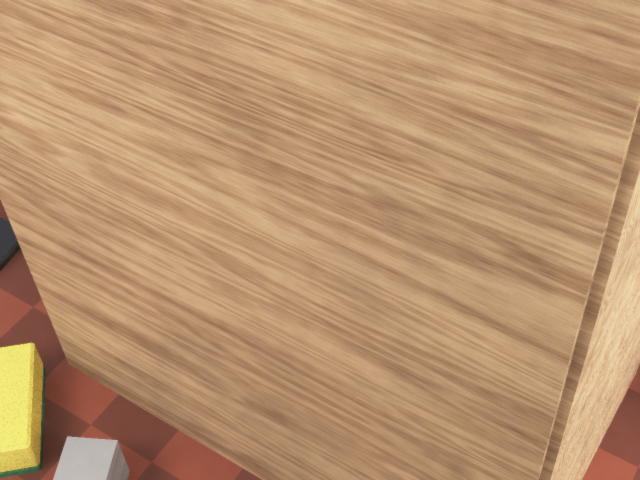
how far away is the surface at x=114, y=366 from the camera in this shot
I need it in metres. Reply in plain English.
I'd estimate 0.640 m.
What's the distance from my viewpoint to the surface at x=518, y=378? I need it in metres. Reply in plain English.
Roughly 0.384 m from the viewpoint.
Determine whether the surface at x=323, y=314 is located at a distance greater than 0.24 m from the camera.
yes
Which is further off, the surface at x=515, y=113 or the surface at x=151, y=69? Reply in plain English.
The surface at x=151, y=69 is more distant.
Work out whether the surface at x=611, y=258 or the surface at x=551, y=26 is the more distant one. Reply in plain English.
The surface at x=611, y=258 is further away.
